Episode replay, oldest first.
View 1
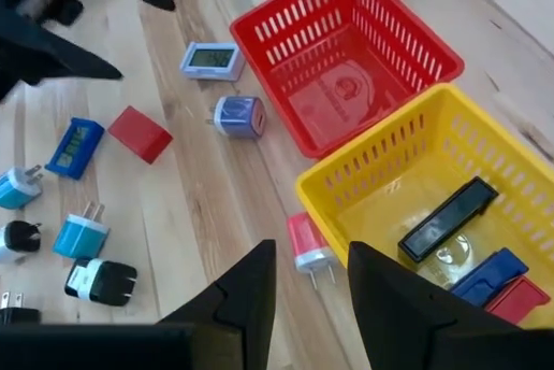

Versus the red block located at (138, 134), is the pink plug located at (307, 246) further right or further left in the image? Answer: right
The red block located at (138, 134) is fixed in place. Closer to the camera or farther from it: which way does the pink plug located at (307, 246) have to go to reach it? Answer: farther
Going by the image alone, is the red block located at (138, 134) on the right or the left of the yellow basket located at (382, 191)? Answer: left
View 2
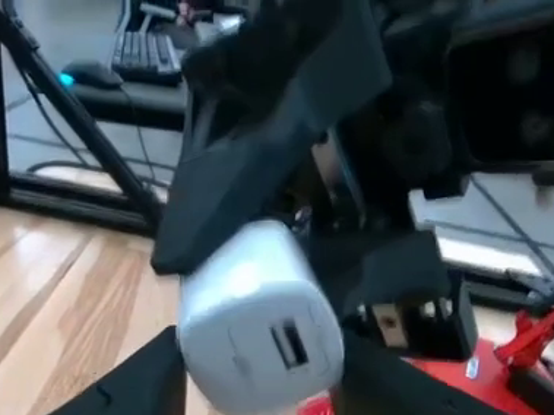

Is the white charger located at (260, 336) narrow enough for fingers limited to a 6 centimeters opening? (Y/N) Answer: Y
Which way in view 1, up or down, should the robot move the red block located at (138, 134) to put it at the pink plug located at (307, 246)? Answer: down
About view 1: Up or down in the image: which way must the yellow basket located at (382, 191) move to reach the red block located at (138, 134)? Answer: up
